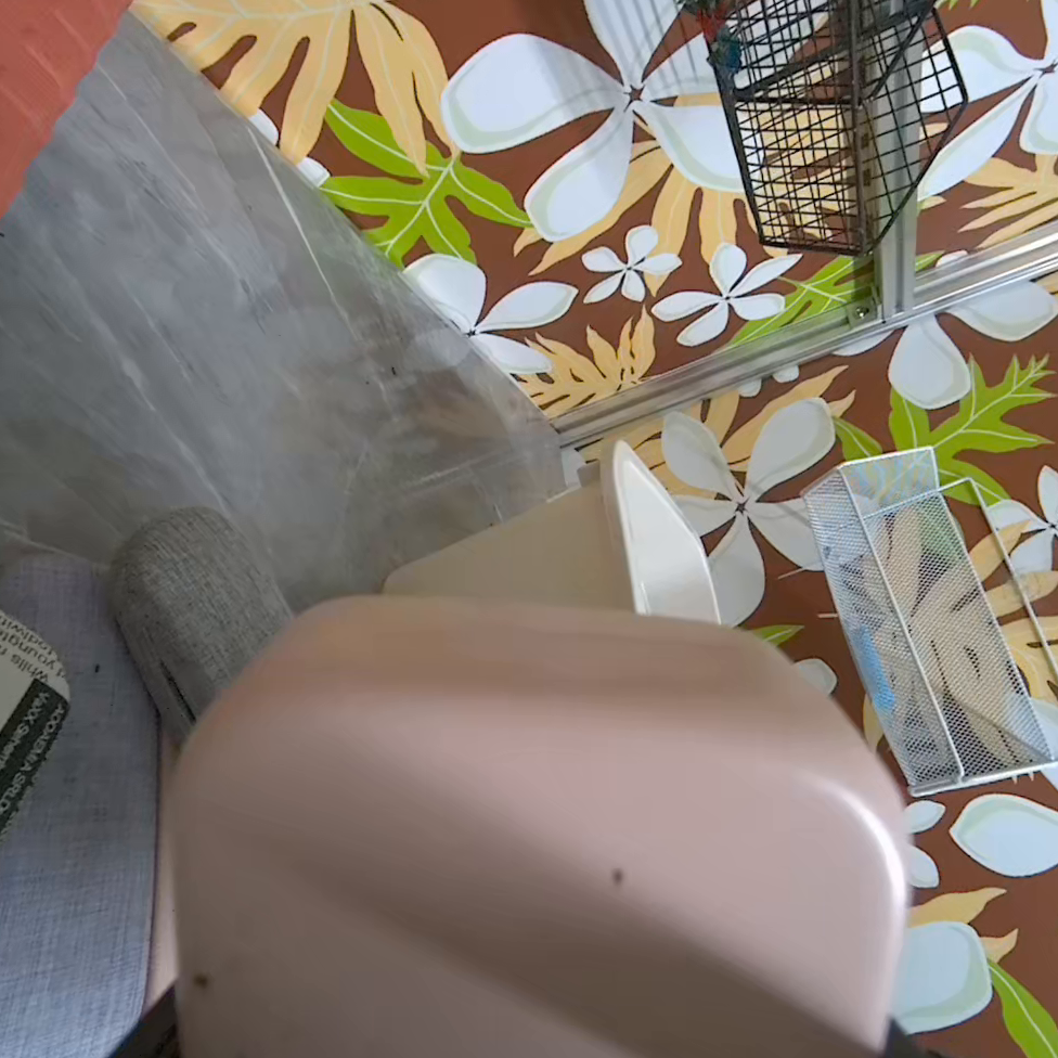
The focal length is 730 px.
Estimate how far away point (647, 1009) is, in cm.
7.0
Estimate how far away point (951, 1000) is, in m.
0.635
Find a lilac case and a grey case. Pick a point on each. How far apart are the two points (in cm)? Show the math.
Lilac case: at (37, 831), depth: about 22.0 cm
Grey case: at (194, 606), depth: about 25.7 cm
Difference in the image plane: about 7.0 cm
Depth difference = 25.7 - 22.0 = 3.7 cm
Straight-line distance = sqrt(difference in the image plane^2 + depth difference^2) = sqrt(7.0^2 + 3.7^2) = 7.9 cm
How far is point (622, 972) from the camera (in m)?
0.069
